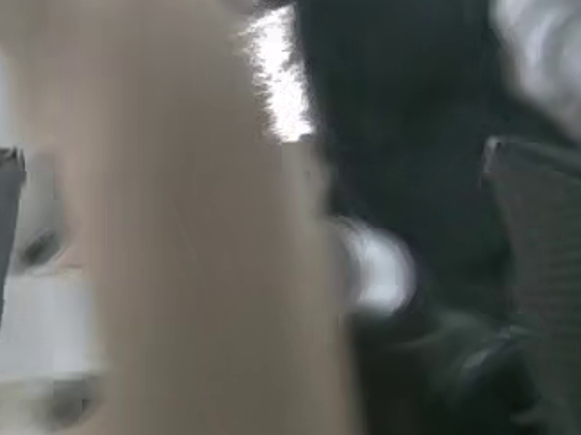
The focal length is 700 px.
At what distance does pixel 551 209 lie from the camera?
93 mm

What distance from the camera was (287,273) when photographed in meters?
0.266

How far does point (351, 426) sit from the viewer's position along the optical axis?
24.7 cm

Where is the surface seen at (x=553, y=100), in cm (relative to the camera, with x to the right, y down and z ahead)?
(32.3, -14.8, 90.4)

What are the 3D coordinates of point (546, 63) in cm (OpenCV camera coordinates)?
(32.2, -19.8, 91.9)

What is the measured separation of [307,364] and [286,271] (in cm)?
3.5

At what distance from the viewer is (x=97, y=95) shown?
0.268 m

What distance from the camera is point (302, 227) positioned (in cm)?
28.1

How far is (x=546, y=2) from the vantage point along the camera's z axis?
94.9 cm

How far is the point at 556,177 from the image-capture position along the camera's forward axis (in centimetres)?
9.1

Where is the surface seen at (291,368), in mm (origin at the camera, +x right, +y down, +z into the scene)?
(0, 50, 247)

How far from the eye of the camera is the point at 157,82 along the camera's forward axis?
0.286 metres

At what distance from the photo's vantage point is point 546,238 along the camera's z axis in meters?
0.094
